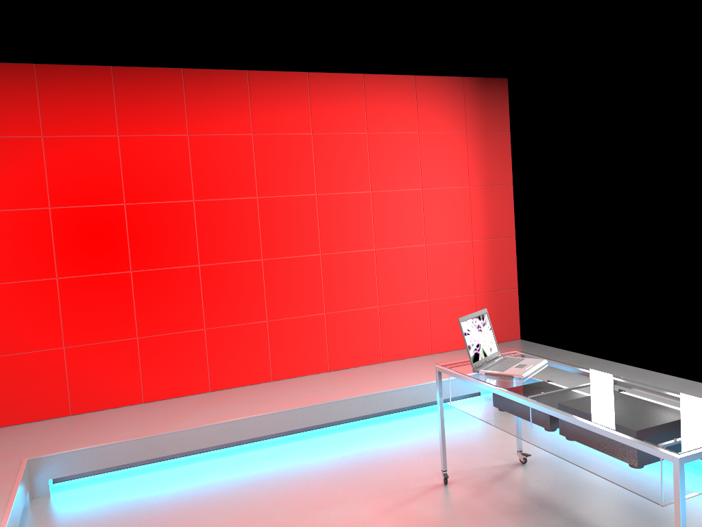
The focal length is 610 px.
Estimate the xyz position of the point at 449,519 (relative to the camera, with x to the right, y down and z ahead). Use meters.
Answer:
(0.49, 1.28, 3.04)

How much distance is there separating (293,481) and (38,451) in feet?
5.15

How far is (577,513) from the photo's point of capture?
9.86ft

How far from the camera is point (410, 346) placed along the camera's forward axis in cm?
545

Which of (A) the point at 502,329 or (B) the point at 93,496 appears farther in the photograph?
(A) the point at 502,329

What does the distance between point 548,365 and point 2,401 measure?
11.9 ft

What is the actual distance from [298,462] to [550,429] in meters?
1.75

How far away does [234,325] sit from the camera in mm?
4832

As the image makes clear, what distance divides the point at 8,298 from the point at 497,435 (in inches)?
137

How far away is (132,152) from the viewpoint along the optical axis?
14.7 ft

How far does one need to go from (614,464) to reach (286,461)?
215 centimetres

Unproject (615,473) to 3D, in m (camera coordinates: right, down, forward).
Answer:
(1.02, 0.81, 2.34)

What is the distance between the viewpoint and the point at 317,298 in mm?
5093

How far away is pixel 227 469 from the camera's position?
3.85 m

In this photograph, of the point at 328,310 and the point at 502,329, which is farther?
the point at 502,329

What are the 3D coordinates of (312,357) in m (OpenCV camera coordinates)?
(-0.32, 0.79, 5.10)

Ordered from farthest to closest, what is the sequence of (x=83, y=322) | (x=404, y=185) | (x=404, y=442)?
(x=404, y=185) → (x=83, y=322) → (x=404, y=442)

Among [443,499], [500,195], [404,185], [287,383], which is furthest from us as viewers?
[500,195]

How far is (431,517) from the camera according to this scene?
3.07 metres

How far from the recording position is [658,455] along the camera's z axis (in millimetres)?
2054

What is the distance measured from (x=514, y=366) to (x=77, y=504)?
2.59 meters

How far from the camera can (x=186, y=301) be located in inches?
184

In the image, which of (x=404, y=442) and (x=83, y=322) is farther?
(x=83, y=322)
